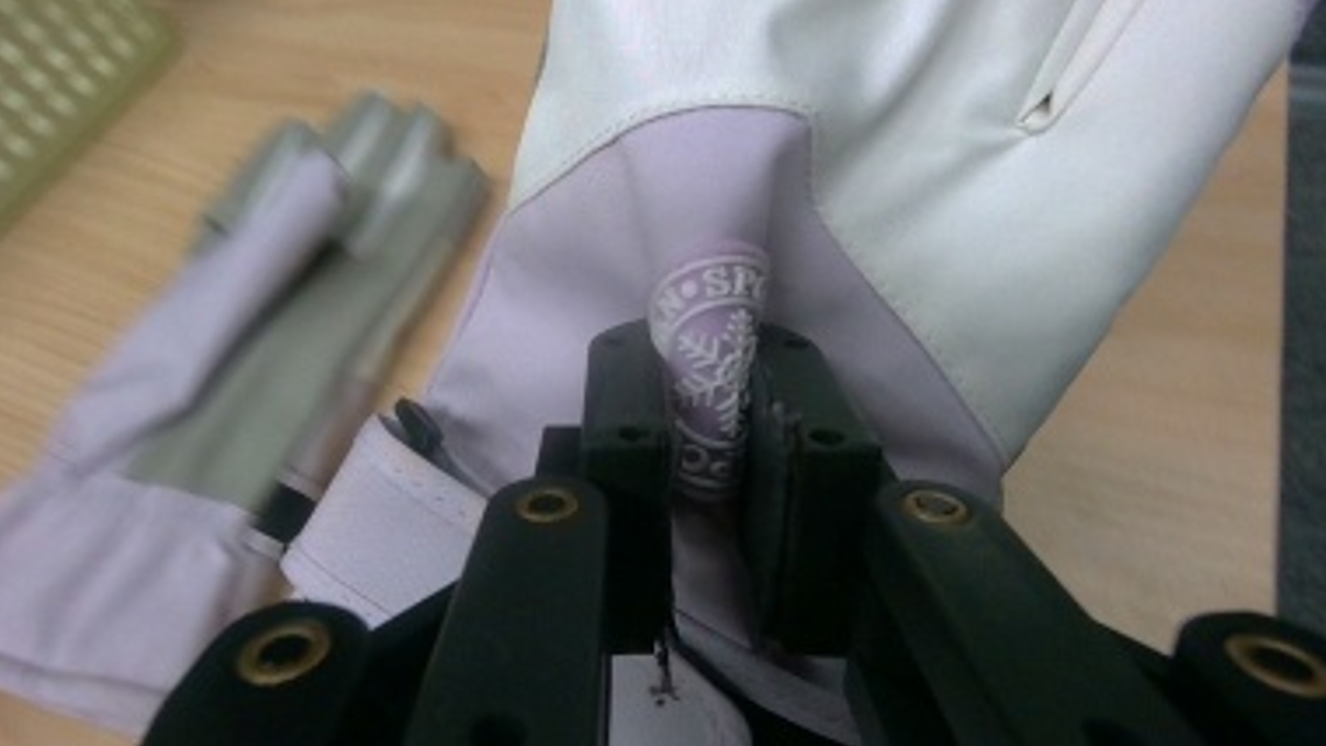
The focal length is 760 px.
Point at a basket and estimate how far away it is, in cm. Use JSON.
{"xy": [26, 40], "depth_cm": 35.7}
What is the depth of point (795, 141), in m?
0.091
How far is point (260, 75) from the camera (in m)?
0.396
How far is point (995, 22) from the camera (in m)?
0.102
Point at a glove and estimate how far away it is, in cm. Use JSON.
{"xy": [75, 597], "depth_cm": 21.8}
